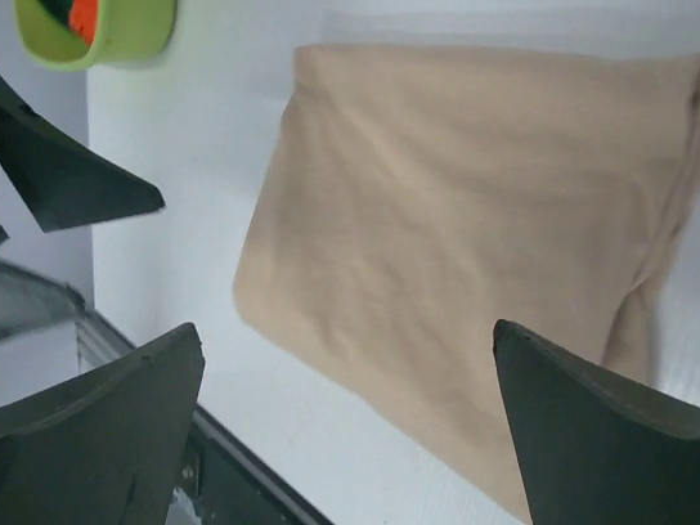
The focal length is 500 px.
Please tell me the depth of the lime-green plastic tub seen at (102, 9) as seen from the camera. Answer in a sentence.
The lime-green plastic tub seen at (102, 9) sits 424 mm from the camera.
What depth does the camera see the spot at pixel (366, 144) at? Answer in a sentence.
Along the camera's viewing axis, the spot at pixel (366, 144) is 331 mm out.
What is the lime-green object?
It is a small tub with something orange inside.
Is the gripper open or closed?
It is open.
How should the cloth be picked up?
Pinch an edge and lift gently.
